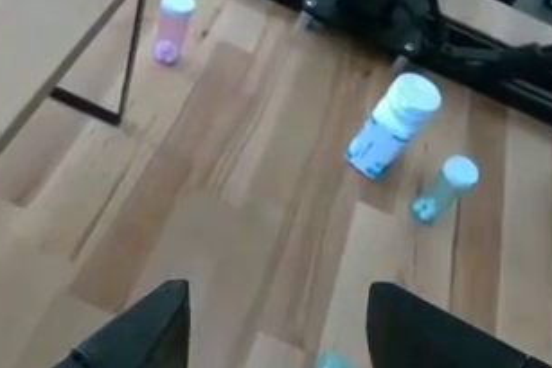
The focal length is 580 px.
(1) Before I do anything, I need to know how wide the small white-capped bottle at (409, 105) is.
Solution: Just about 1.4 inches.
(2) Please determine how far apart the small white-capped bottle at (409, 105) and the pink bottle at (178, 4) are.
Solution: approx 7.8 inches
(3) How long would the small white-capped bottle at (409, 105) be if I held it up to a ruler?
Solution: Somewhere around 3.6 inches.
